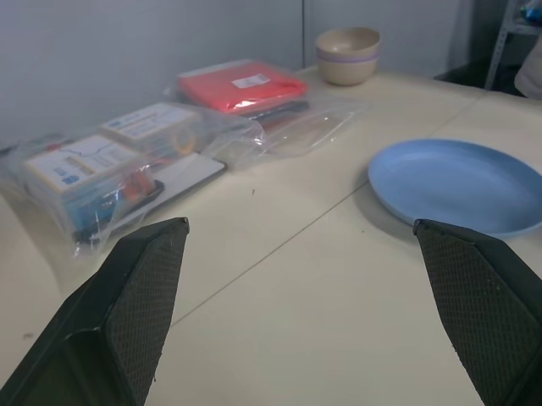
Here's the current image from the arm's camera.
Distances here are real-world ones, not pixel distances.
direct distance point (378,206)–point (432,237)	30.1 centimetres
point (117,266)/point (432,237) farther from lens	Point (432,237)
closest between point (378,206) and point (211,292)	Point (211,292)
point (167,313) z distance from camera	8.2 centimetres
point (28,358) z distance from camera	5.6 centimetres
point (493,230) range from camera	33.5 centimetres
